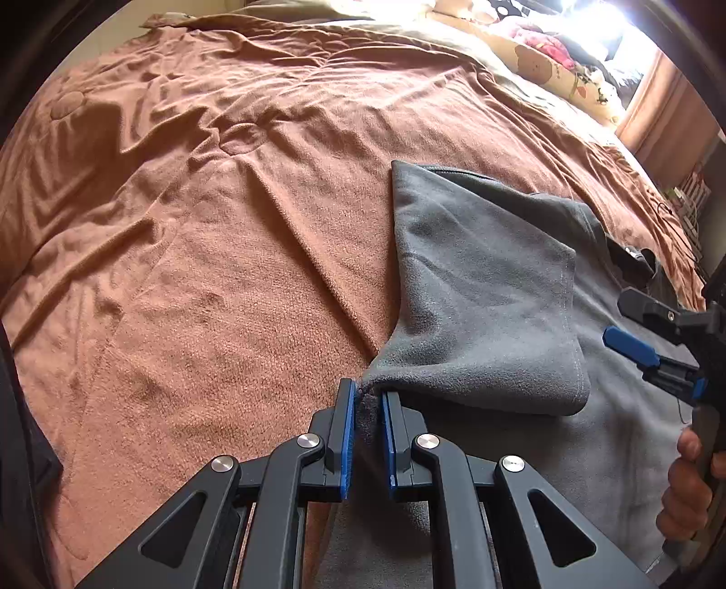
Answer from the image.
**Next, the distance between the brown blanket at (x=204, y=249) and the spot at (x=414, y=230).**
Somewhere around 5.9 in.

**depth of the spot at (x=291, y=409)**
Maybe 5.2 in.

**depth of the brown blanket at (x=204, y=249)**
That's 6.7 in.

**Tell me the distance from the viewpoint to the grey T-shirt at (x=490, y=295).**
I'd estimate 6.8 in.

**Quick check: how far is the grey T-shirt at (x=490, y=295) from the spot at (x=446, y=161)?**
Roughly 6.1 in.

